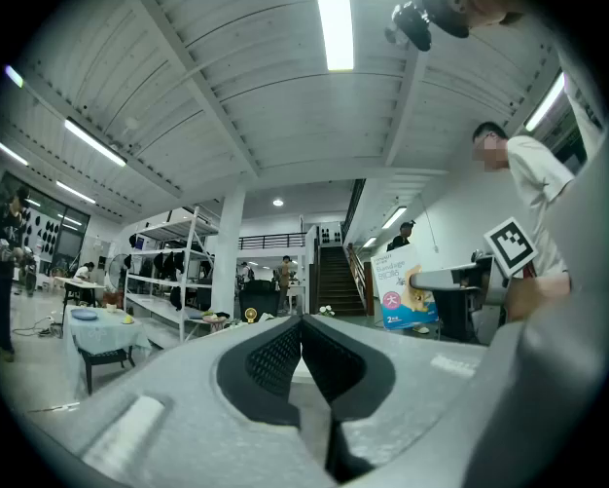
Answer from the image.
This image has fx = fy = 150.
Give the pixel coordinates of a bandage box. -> <409, 292>
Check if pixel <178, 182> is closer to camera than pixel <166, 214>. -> yes
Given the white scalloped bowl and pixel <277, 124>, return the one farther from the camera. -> not found
